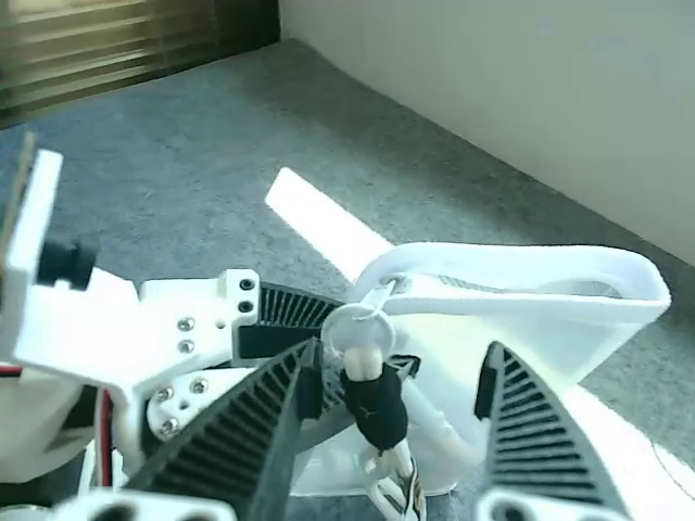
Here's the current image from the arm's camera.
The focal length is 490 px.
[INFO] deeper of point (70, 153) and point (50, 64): Point (50, 64).
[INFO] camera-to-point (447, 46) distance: 55.5 cm.
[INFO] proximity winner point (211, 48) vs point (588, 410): Point (588, 410).
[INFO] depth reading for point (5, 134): 55.2 cm.
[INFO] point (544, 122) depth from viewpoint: 51.8 cm.
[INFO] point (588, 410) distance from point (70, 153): 55.9 cm.
